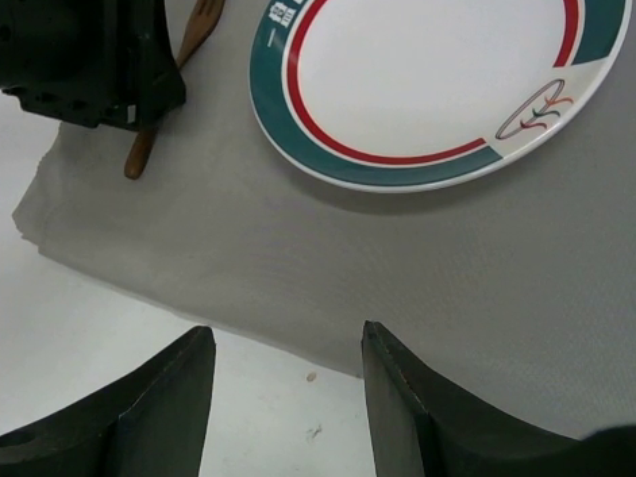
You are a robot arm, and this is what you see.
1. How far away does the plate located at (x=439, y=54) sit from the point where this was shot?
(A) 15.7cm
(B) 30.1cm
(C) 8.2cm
B
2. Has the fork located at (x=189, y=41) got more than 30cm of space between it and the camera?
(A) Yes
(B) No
A
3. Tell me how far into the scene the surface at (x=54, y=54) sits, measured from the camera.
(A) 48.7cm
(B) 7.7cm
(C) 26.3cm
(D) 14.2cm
C
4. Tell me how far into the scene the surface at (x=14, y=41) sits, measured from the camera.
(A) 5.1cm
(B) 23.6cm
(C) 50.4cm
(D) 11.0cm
B
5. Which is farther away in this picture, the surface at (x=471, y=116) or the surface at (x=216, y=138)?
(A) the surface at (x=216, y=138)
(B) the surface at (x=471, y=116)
A
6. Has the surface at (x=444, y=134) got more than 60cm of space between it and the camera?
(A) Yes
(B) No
B
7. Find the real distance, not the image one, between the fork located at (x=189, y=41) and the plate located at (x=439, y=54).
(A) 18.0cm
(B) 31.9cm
A
